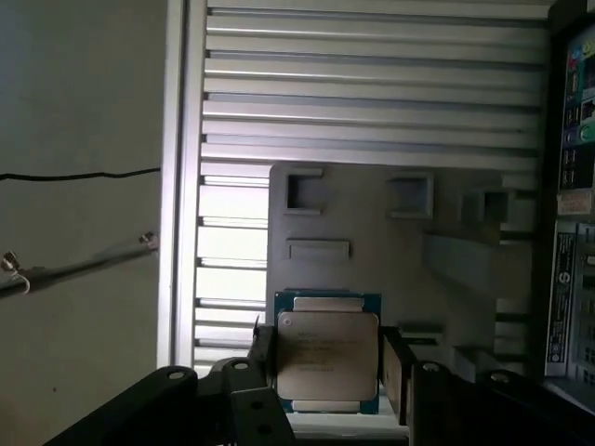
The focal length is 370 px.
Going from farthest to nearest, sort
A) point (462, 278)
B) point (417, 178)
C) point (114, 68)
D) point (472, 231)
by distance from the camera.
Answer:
1. point (114, 68)
2. point (472, 231)
3. point (417, 178)
4. point (462, 278)

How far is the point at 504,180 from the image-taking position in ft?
1.13

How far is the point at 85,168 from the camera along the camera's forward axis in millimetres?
1192

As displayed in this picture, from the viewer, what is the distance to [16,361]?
1.22 metres

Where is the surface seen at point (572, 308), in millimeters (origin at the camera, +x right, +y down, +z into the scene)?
(248, 74, 329)

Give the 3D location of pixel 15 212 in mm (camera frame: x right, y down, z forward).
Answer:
(-932, -50, 1197)

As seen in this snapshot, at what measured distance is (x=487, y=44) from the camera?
34.0 centimetres

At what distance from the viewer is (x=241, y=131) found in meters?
0.35

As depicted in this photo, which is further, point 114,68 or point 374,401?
point 114,68

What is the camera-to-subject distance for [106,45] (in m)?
1.18

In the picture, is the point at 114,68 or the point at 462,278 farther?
the point at 114,68

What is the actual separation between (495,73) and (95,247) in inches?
48.17

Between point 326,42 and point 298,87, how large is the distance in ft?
0.16

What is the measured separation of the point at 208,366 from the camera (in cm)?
36.2

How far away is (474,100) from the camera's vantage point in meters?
0.34

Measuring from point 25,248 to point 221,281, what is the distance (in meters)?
1.18

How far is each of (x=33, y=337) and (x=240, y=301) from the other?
1.23 m

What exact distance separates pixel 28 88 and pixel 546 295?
149.2 cm

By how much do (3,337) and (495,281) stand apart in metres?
1.53

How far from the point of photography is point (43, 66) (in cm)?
118.4

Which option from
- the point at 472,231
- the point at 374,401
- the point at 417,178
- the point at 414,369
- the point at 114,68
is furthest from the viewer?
the point at 114,68

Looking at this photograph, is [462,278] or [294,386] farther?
[462,278]

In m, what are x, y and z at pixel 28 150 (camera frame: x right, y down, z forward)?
(-0.886, -0.254, 1.193)
